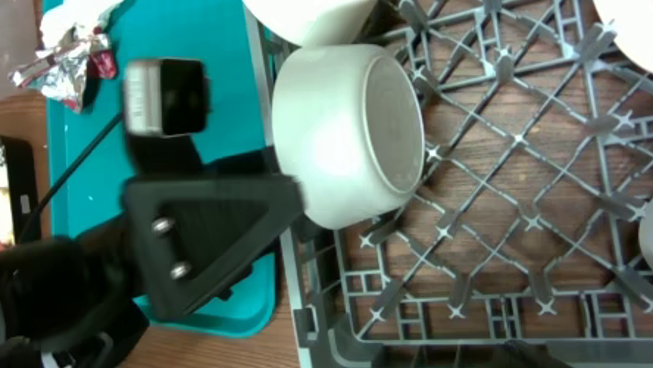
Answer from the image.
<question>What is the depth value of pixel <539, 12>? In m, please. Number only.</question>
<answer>0.374</answer>
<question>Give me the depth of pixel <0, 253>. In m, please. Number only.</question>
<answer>0.228</answer>
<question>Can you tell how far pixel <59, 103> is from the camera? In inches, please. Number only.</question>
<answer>21.4</answer>
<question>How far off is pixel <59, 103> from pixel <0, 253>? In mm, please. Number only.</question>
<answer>378</answer>
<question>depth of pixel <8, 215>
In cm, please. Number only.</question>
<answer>57.6</answer>
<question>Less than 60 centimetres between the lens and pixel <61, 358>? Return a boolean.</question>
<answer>True</answer>
